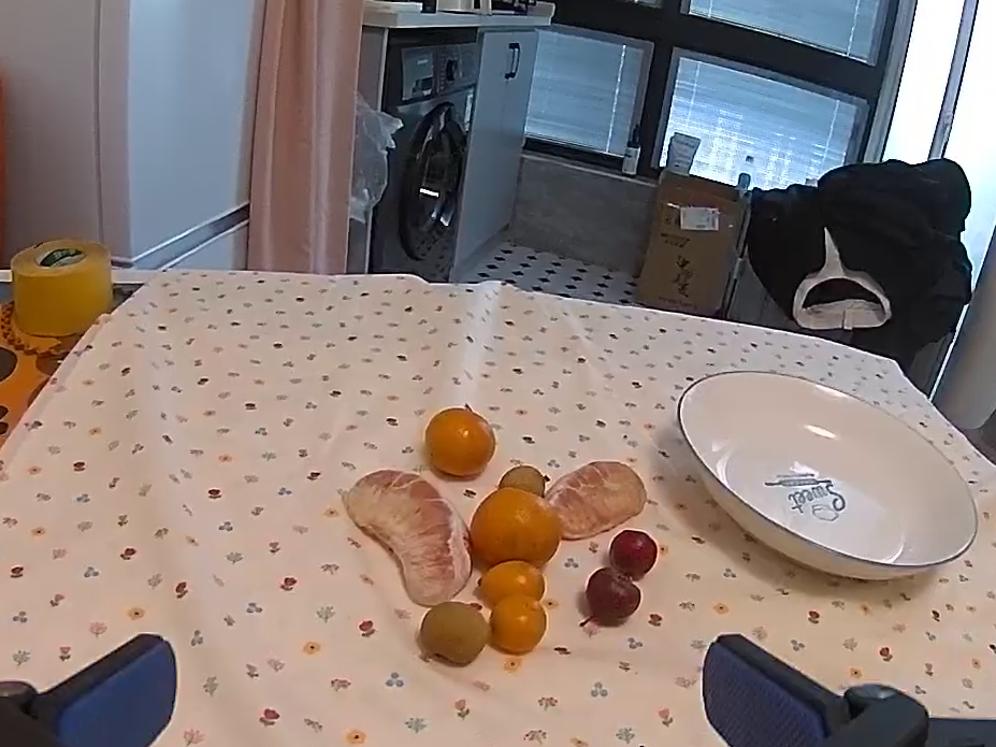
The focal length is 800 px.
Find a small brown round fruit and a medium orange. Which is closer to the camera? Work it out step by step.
Small brown round fruit: pixel (453, 628), depth ≈ 32.8 cm
Medium orange: pixel (514, 521), depth ≈ 37.1 cm
Compare the depths: 32.8 < 37.1
Answer: small brown round fruit
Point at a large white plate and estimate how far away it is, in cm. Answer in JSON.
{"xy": [841, 487], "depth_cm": 47.9}
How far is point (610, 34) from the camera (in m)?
2.60
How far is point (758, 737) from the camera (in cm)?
10.8
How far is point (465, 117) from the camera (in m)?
2.15
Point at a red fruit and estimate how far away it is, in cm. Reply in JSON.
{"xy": [633, 550], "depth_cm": 38.5}
